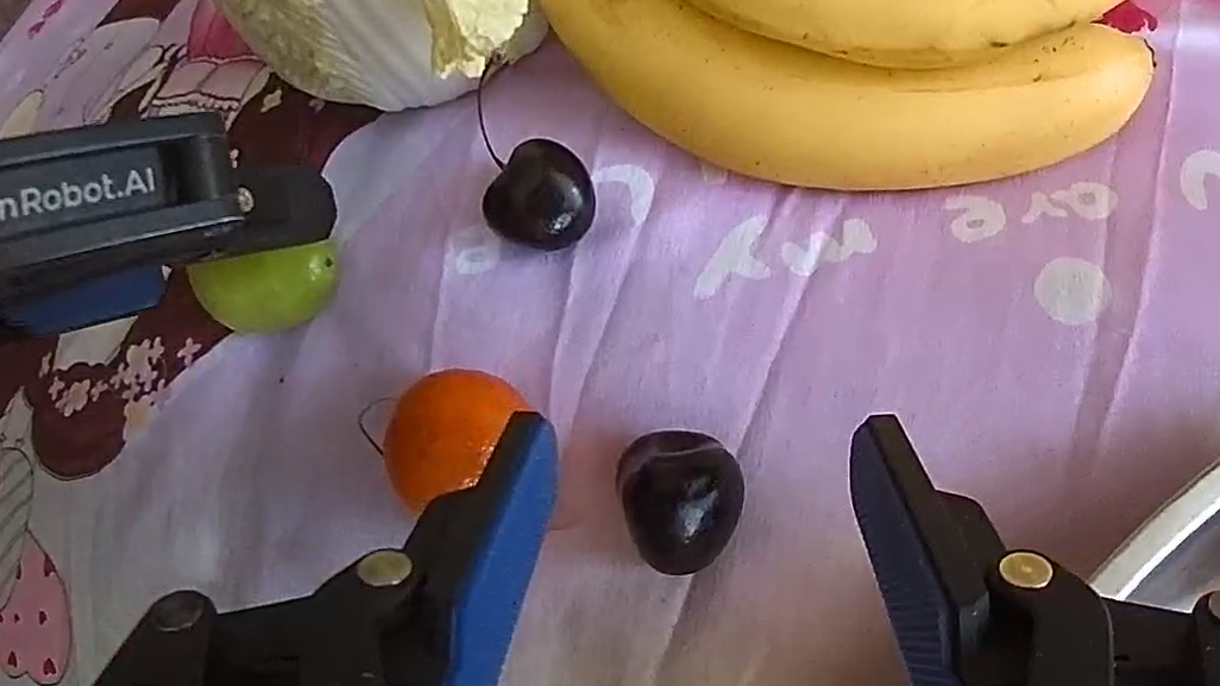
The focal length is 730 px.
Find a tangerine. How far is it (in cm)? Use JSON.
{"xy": [447, 420], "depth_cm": 13.7}
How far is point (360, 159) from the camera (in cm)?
21.1
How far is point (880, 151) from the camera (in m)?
0.166
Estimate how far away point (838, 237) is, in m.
0.173
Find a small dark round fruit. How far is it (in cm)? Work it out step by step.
Pixel: (679, 485)
Edges: (627, 517), (744, 481)
Apparent size = sqrt((744 - 627)^2 + (517 - 481)^2) = 122 px
Physical size: about 2.4 cm
Depth = focal length * physical size / apparent size = 730 * 2.4 / 122 = 14.4 cm
